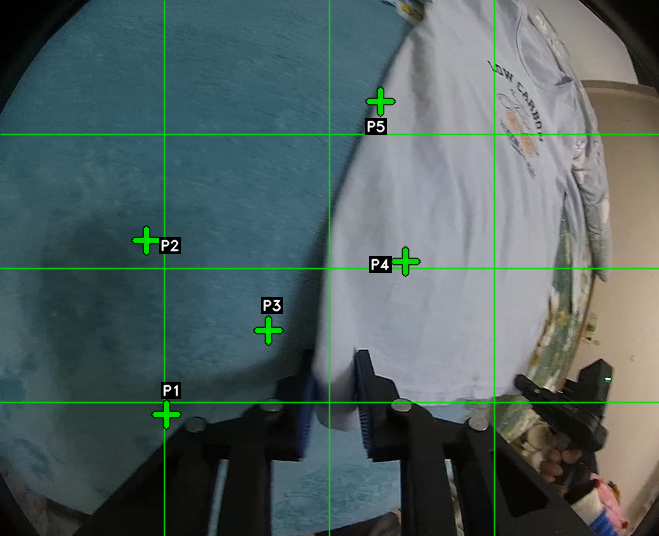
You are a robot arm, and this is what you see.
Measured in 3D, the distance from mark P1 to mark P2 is 9 cm.
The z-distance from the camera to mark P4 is 12 cm.
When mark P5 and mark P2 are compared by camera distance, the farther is mark P5.
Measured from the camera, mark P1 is 10 cm away.
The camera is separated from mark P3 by 11 cm.
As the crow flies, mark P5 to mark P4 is 9 cm.
